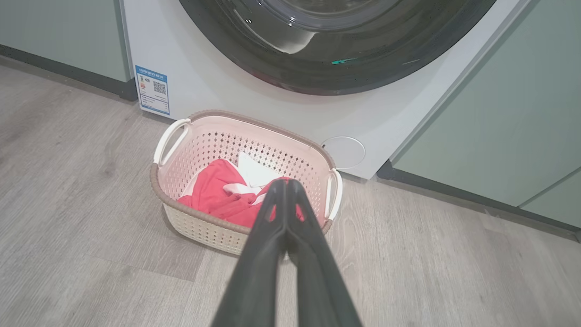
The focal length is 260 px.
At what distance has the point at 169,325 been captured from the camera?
401 millimetres

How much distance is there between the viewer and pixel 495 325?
553 millimetres

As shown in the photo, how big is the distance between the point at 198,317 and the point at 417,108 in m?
0.562

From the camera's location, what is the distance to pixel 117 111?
0.665 meters

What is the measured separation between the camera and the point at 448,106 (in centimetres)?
52.9

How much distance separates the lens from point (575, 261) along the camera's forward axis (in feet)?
2.577

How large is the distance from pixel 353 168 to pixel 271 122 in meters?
0.248

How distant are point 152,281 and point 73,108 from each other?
1.607 feet

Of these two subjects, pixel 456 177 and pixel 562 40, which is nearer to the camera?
pixel 562 40

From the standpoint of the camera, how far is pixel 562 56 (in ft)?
1.396

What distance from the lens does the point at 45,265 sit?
408 millimetres

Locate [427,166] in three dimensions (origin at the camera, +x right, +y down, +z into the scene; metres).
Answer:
(0.348, 0.008, 0.655)

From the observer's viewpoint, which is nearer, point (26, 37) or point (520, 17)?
point (520, 17)

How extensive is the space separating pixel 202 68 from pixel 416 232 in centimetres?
65.0

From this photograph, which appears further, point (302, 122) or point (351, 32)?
point (302, 122)

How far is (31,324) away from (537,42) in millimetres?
917

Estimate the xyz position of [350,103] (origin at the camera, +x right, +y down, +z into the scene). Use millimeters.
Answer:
(123, -124, 541)

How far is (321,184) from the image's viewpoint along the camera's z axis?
0.528m

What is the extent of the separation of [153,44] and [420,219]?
76.9 centimetres

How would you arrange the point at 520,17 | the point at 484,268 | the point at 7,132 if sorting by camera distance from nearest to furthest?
the point at 520,17 → the point at 7,132 → the point at 484,268

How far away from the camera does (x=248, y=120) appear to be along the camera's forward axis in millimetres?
540

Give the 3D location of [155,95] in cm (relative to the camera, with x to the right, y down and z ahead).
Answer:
(-30.9, -15.6, 60.4)

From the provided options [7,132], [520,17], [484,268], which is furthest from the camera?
[484,268]
